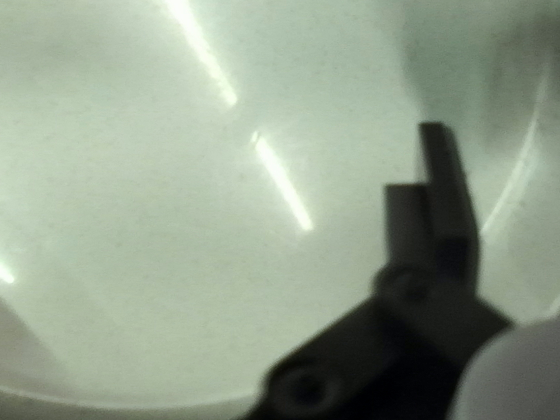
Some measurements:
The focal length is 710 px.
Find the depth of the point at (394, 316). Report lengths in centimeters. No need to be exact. 10 centimeters.
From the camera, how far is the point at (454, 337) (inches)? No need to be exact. 4 inches.
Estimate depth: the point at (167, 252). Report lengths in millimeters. 191 millimeters.
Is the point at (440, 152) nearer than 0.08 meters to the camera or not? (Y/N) N.
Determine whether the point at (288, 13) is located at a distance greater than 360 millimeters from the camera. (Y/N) N.
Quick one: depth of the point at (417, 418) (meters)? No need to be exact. 0.11 meters.
